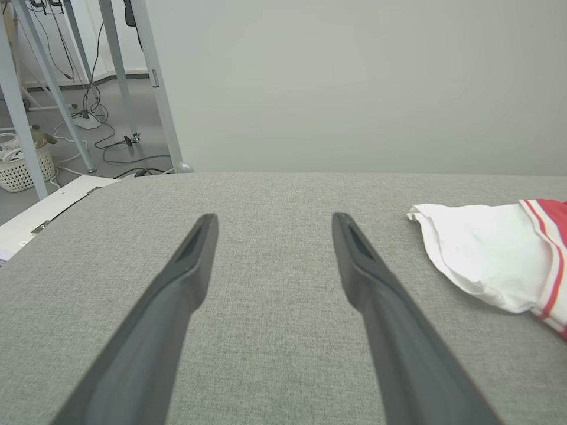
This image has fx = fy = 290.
the white basket at pixel (19, 168) depth (from camera) = 40.2 inches
true distance the white table at pixel (27, 226) to the white basket at pixel (19, 168) = 25.2 inches
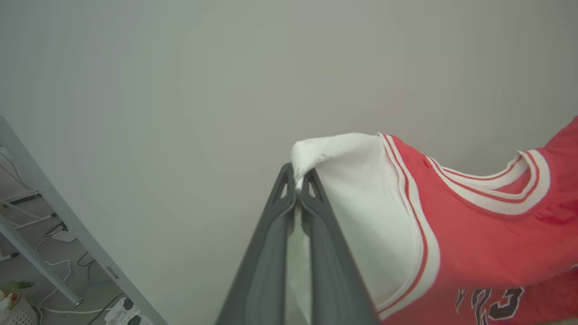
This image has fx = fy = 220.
pixel (268, 89) depth (from camera) = 13.3 inches
true distance pixel (238, 71) to pixel (310, 95) = 4.6 inches
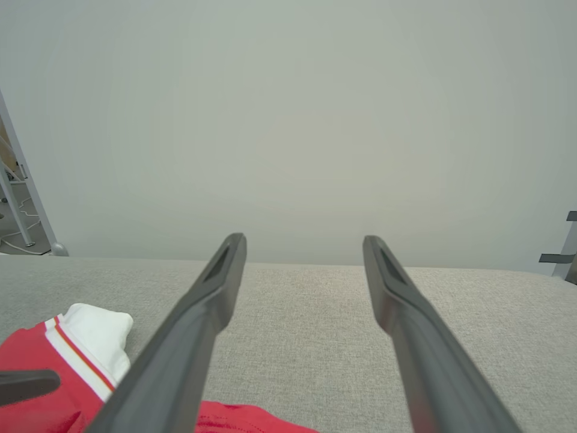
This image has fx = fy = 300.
the garment at pixel (30, 355) depth (from camera) = 9.4 inches
true distance pixel (547, 263) to the garment at pixel (30, 355) = 31.8 inches
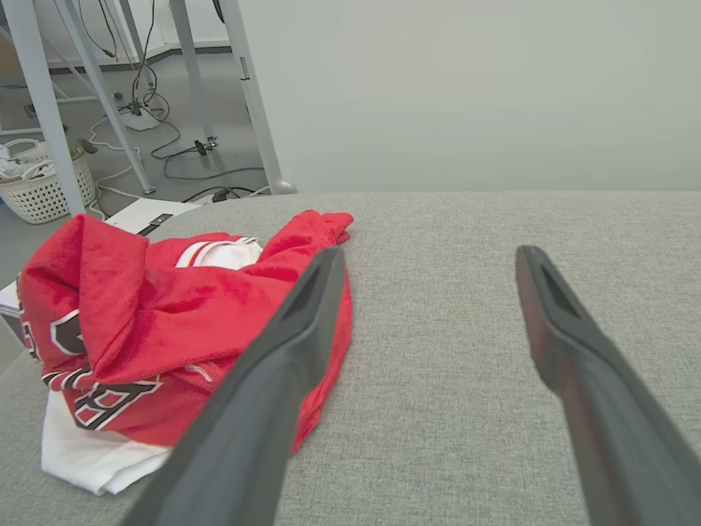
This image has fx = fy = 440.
the garment at pixel (146, 327) depth (from camera) = 9.6 inches
true distance the garment at pixel (146, 327) to pixel (324, 343) = 7.3 inches
